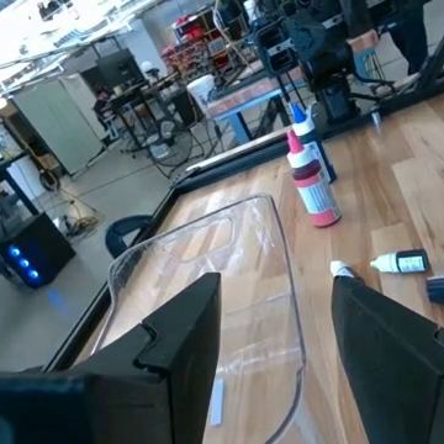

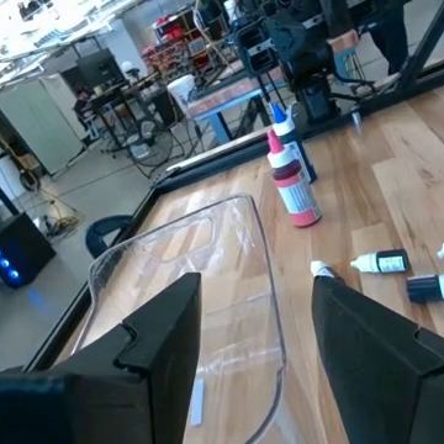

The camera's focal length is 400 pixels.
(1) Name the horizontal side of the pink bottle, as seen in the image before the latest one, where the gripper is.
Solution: left
